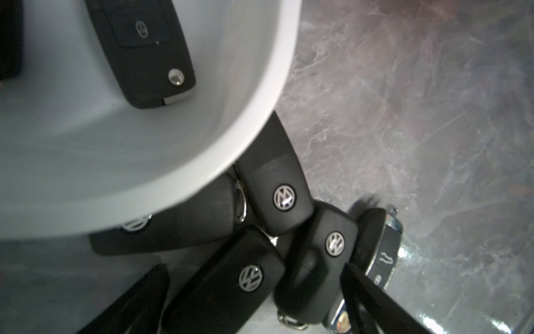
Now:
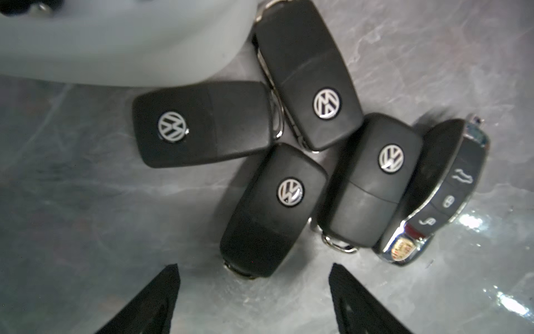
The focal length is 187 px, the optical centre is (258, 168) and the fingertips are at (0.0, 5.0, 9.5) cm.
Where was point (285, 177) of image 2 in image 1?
[247, 264]
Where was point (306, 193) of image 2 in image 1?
[264, 279]
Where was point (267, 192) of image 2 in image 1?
[227, 279]
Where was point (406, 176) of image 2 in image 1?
[347, 257]
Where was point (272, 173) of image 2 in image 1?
[234, 260]
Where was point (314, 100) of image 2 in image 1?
[274, 194]
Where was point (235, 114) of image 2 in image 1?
[201, 205]
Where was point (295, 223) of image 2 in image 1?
[252, 307]
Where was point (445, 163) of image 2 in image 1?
[374, 248]
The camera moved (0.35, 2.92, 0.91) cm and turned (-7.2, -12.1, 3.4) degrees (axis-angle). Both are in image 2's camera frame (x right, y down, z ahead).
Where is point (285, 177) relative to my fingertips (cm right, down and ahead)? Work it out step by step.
Same point in image 1: (247, 264)
Lens distortion: small, but non-square pixels can throw off triangulation
Depth by eye ≈ 9.0 cm
Right of the camera = (x - centre x) * depth / focal length = (285 - 258) * 9.0 / 187 = 1.3 cm
Down from the camera = (y - centre y) * depth / focal length = (177 - 168) * 9.0 / 187 = 0.4 cm
Offset = (right, down, depth) - fingertips = (1.3, 0.4, 9.0) - (0.0, 5.0, 9.5) = (1.3, -4.6, -0.5) cm
Is that point where the fingertips would close? no
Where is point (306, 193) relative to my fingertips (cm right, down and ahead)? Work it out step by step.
Same point in image 1: (264, 279)
Lens distortion: small, but non-square pixels can throw off triangulation
Depth by eye ≈ 8.9 cm
Right of the camera = (x - centre x) * depth / focal length = (306 - 258) * 8.9 / 187 = 2.3 cm
Down from the camera = (y - centre y) * depth / focal length = (193 - 168) * 8.9 / 187 = 1.2 cm
Offset = (right, down, depth) - fingertips = (2.3, 1.2, 8.9) - (0.0, 5.0, 9.5) = (2.3, -3.8, -0.6) cm
Is that point where the fingertips would close? no
